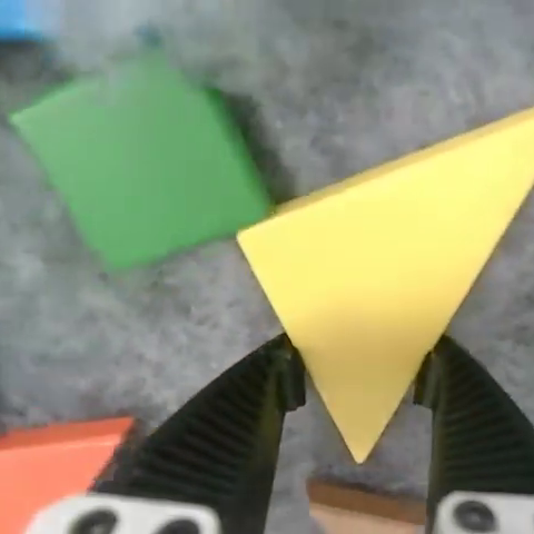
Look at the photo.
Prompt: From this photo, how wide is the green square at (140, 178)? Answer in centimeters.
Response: 3.5

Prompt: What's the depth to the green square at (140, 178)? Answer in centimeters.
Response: 9.5

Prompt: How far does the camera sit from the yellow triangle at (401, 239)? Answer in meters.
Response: 0.103

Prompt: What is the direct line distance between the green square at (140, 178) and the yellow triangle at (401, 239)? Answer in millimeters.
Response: 52

